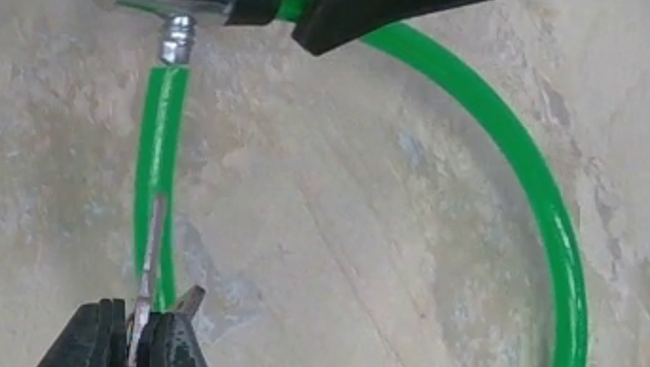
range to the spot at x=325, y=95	34.7cm
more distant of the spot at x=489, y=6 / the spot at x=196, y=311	The spot at x=489, y=6
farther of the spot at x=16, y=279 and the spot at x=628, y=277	The spot at x=628, y=277
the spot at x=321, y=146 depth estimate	33.9cm
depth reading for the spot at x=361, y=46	36.5cm
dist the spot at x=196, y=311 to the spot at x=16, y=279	6.5cm
